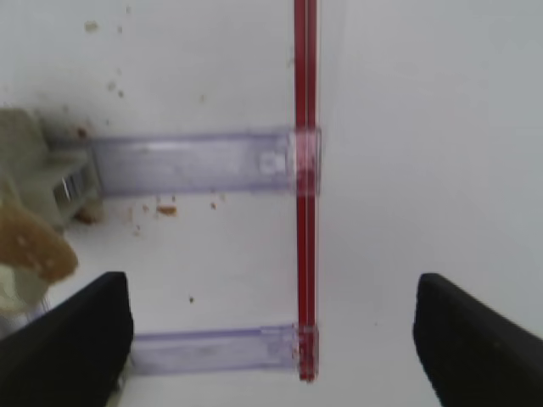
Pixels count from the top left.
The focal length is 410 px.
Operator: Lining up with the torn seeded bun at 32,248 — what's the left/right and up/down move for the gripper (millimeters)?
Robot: left: 86 / up: 1
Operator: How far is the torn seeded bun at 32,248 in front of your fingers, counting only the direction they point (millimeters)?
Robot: 33
